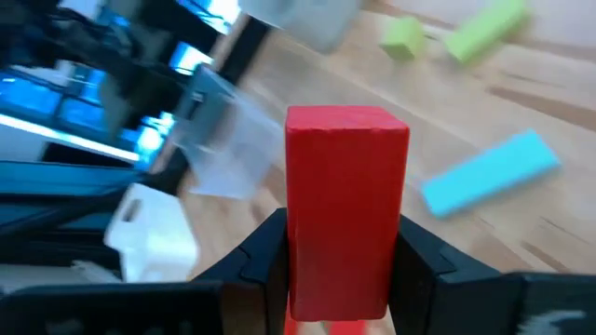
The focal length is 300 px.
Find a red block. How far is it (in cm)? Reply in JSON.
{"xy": [346, 140], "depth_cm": 7.3}
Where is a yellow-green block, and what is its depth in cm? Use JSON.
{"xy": [402, 45], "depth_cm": 30.0}
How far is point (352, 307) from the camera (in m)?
0.089
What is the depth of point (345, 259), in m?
0.084
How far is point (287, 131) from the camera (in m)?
0.073
